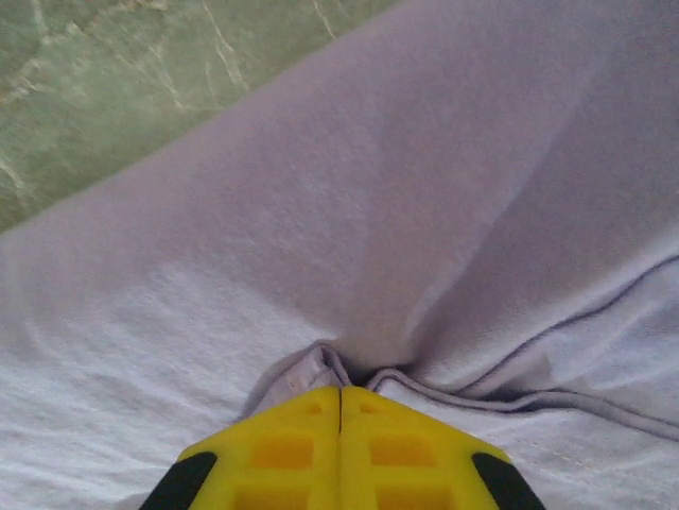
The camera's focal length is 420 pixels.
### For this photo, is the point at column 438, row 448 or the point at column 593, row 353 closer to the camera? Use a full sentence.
Of the point at column 438, row 448 and the point at column 593, row 353, nearest the camera position is the point at column 438, row 448.

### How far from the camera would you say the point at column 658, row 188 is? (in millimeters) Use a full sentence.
From the look of it, the point at column 658, row 188 is 86 mm from the camera.

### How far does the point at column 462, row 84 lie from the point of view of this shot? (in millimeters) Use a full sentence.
The depth of the point at column 462, row 84 is 81 mm.

